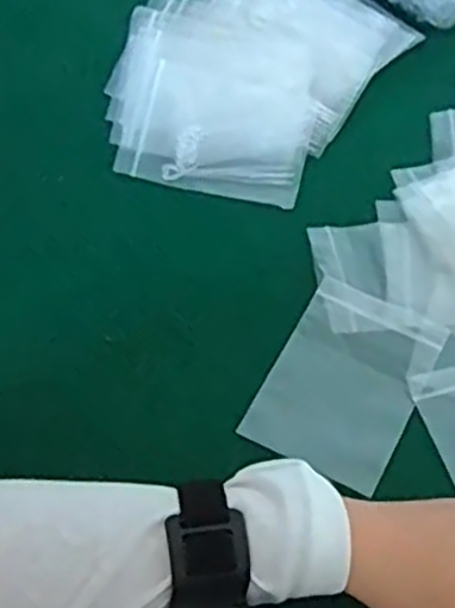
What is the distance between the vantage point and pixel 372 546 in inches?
14.17

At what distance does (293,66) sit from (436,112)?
108 millimetres

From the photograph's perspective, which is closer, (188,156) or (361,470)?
(361,470)

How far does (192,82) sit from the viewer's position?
1.890 ft

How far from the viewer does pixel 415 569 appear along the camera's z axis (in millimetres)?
352

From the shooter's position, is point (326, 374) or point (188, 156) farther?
point (188, 156)

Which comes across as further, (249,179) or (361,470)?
(249,179)

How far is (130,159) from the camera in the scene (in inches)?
22.31

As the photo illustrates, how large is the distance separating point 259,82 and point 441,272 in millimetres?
177

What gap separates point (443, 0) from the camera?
0.660 metres

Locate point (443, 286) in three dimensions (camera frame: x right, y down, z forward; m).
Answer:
(0.131, -0.008, 0.518)

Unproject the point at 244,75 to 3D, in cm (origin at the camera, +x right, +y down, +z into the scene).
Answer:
(1.1, -14.5, 58.3)

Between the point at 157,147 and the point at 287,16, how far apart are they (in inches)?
5.54

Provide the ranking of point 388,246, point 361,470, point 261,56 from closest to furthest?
point 361,470 → point 388,246 → point 261,56

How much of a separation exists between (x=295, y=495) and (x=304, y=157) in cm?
28.4

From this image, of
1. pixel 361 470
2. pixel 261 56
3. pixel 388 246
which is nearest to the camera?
pixel 361 470

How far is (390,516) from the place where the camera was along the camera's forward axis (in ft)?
1.219

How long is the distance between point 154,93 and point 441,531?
34.8 cm

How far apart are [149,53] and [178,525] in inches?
13.77

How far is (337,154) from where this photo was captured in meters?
0.586

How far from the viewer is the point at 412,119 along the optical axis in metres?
0.610

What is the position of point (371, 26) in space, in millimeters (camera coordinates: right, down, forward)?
(102, -192, 644)

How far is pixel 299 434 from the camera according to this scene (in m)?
0.454
